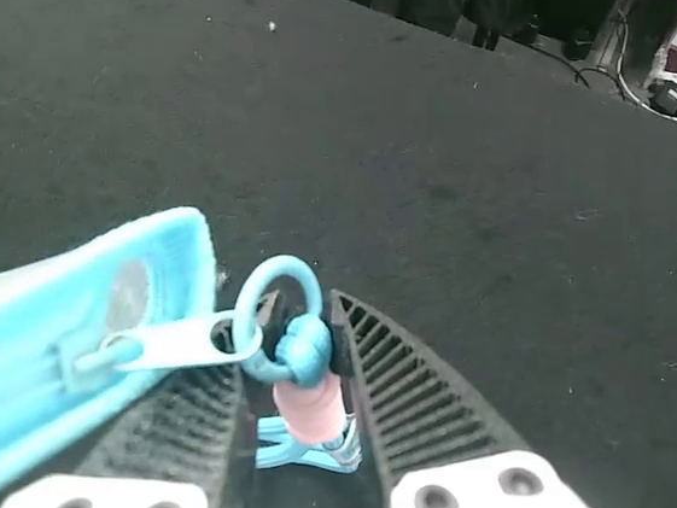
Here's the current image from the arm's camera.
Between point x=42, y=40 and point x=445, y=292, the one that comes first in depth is point x=445, y=292.
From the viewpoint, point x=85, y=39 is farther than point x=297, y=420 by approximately 22.9 cm.
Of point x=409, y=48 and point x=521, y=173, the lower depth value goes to point x=521, y=173.
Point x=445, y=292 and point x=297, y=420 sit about 15.7 cm from each other.
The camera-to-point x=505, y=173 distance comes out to 31.8 cm.
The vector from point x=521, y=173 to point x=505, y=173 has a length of 1.0 cm.
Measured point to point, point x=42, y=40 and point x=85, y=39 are 2.7 cm apart.
